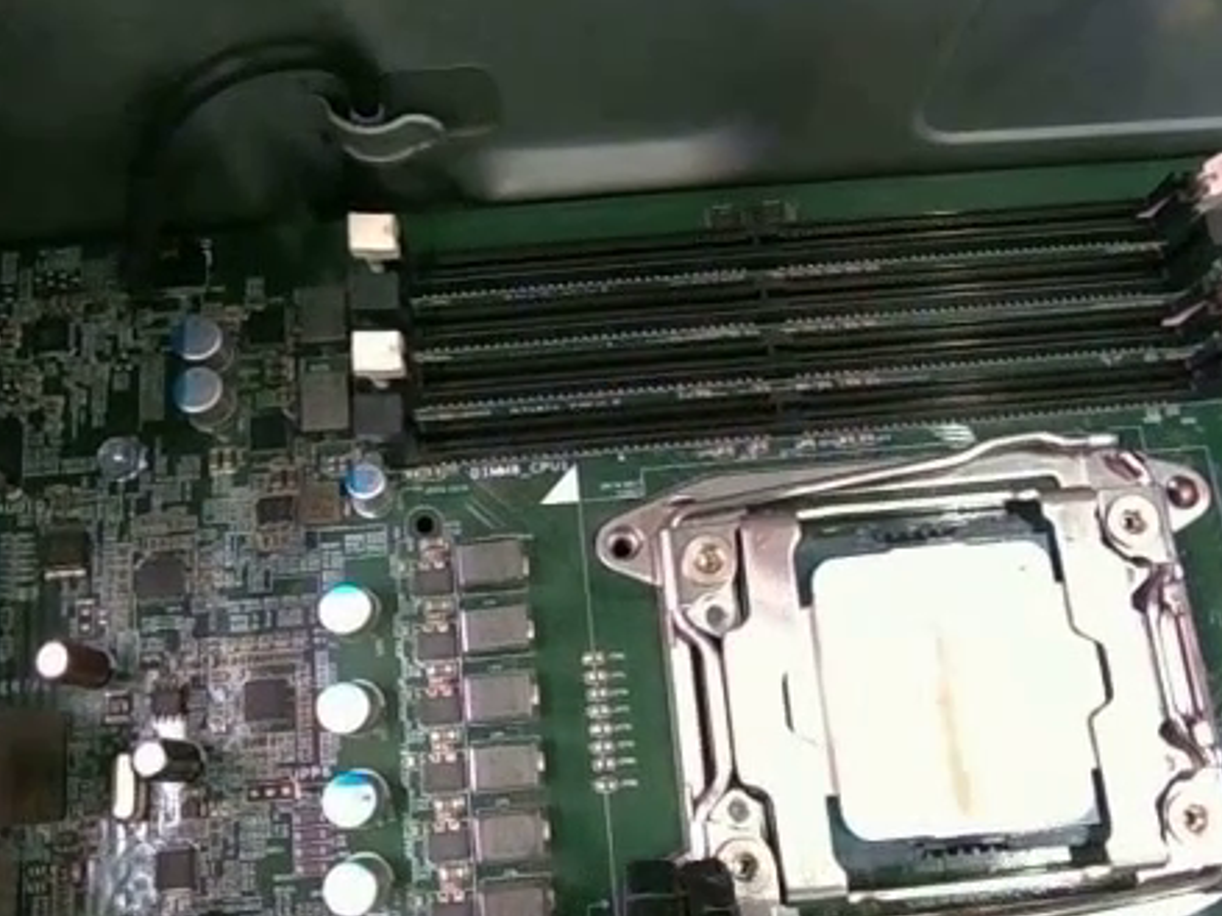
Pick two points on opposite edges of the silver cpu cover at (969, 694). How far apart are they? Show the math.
Actual span ≈ 8.3 cm
Edge pixels: (680, 733), (1201, 663)
Span in the image = √((1201 − 680)² + (733 − 663)²) = 526 px
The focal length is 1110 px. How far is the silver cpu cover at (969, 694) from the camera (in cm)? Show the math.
Depth = focal length × actual span / span in the image = 1110 × 8.3 / 526 = 17.5 cm
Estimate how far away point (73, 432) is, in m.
0.184
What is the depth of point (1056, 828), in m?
0.165
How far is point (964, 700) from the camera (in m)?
0.167
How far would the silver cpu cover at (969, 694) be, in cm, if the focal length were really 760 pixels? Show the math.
Depth = focal length × actual span / span in the image = 760 × 8.3 / 526 = 12.0 cm
